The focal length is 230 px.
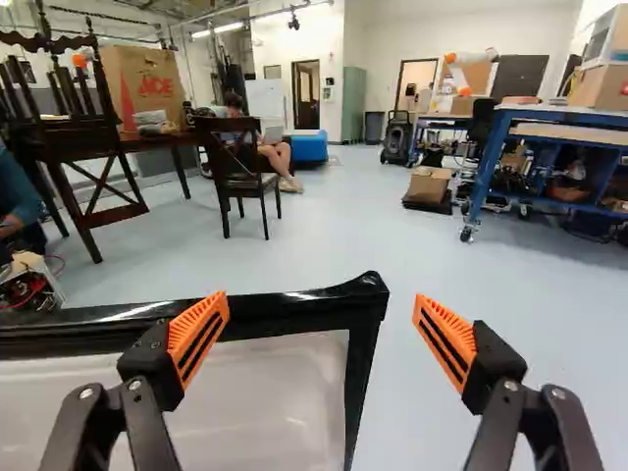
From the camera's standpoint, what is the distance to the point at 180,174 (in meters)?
2.684

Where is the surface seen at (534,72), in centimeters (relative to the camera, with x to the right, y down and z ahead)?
(452.2, -375.0, 484.6)

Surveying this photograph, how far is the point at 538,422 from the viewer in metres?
0.097

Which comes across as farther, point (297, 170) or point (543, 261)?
point (297, 170)

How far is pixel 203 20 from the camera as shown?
577.9 cm

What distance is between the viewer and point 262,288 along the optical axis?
141.3cm

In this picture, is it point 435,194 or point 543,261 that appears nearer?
point 543,261

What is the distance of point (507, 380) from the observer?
0.107 meters

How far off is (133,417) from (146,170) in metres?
3.957

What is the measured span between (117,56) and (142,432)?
256.2cm

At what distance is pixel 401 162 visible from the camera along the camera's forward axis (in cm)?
468.4

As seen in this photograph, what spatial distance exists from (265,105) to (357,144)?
112.39 inches

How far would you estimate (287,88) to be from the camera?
632.9 cm

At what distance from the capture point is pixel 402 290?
141.9 centimetres

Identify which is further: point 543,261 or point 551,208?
point 551,208

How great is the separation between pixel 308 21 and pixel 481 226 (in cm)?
634.6

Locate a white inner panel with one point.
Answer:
(269,396)

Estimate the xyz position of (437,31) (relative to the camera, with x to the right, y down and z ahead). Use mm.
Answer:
(2604, -4935, 5251)
